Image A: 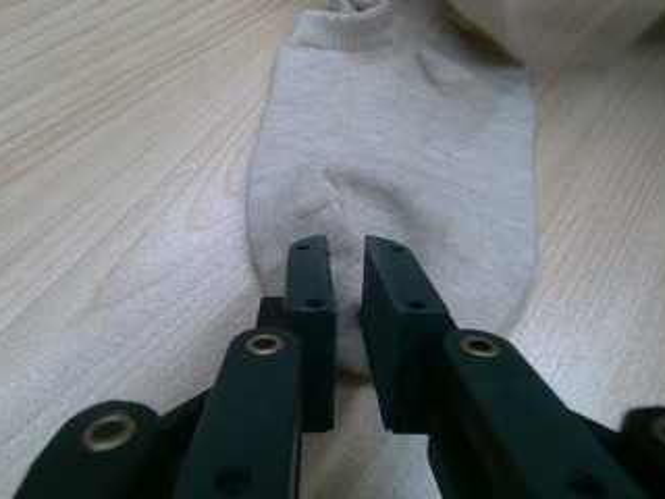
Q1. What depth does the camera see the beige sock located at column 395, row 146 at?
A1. 0.129m.

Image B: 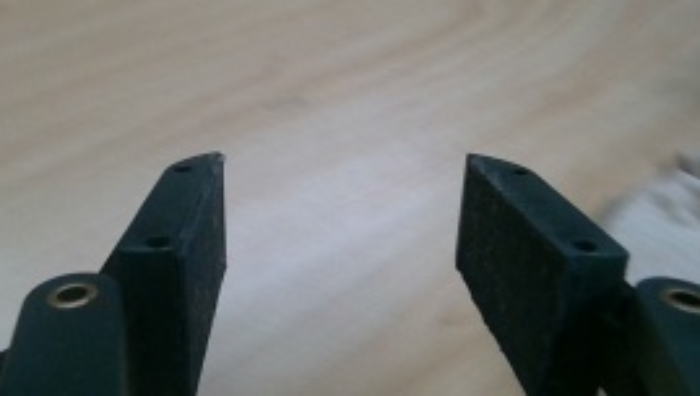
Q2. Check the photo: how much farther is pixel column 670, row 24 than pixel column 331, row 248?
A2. 0.139m.

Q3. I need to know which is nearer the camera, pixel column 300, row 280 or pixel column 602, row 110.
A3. Pixel column 300, row 280.

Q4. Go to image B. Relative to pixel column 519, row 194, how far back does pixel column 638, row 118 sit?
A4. 0.193m.

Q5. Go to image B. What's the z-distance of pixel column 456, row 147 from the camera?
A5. 0.247m.

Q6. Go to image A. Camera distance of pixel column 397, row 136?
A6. 0.132m.

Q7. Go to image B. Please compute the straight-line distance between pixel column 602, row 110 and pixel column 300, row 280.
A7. 0.177m.

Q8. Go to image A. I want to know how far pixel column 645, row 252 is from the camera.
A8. 0.138m.

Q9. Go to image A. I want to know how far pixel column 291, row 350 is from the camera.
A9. 0.067m.

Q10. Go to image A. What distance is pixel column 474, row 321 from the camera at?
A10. 0.101m.

